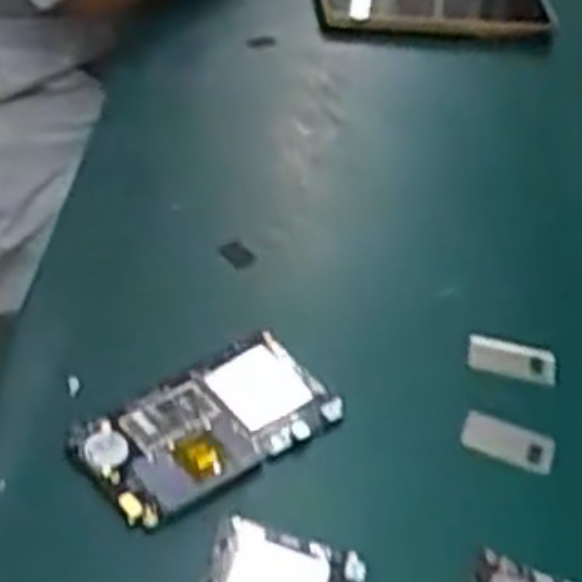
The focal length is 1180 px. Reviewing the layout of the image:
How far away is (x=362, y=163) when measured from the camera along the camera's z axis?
0.748 metres

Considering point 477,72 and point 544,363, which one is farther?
point 477,72

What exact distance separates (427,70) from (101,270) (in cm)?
31.2

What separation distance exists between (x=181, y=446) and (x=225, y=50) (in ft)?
1.150

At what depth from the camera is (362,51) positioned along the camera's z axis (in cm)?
84.9

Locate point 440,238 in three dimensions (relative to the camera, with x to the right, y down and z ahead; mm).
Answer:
(86, -30, 702)

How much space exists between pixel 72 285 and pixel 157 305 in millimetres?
47

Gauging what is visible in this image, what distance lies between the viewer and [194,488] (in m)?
0.528

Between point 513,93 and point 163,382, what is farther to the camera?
point 513,93

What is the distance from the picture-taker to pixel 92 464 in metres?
0.533

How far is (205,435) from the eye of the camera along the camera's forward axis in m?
0.553

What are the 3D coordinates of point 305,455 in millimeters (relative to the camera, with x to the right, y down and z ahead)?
(7, 78, 559)

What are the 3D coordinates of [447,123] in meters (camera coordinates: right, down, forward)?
(0.099, -0.106, 0.781)

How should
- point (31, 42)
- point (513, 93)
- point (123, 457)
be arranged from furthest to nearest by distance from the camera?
point (31, 42), point (513, 93), point (123, 457)

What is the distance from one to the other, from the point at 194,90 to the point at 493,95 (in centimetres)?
19.7

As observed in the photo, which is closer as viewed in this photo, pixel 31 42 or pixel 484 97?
pixel 484 97

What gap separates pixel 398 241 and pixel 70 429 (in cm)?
24.6

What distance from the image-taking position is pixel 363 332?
0.627 meters

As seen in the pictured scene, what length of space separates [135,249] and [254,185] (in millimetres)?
99

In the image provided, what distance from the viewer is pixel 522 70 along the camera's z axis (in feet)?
2.716

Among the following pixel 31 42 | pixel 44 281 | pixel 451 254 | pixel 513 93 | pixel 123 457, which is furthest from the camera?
pixel 31 42

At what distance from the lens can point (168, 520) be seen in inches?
20.33

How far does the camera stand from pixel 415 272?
0.670 m
